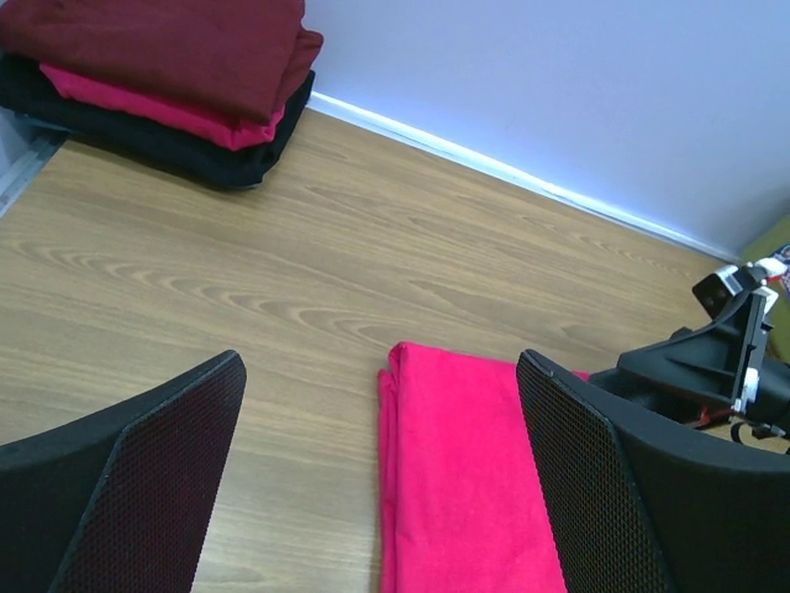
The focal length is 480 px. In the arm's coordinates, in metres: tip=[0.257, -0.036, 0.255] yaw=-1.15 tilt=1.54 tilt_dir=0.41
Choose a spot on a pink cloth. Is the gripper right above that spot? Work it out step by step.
Pink cloth: at (231, 132)
Spot straight below the gripper: (269, 528)
Error right in the picture ≈ -0.096 m
Error up in the picture ≈ 0.319 m
Picture right, in the arm's axes = (cos(yaw), sin(yaw)) = (cos(-1.15), sin(-1.15)) = (0.408, -0.913)
Picture up, in the arm's axes = (-sin(yaw), cos(yaw)) = (0.913, 0.408)
Move = error right × picture right + error up × picture up = -0.096 × (0.408, -0.913) + 0.319 × (0.913, 0.408) = (0.252, 0.218) m
New position = tip + move = (0.257, -0.036) + (0.252, 0.218) = (0.509, 0.182) m
Length of the move = √(0.252² + 0.218²) = 0.333 m
Lined up (within 0.02 m)? 0.333 ≥ 0.02, so no
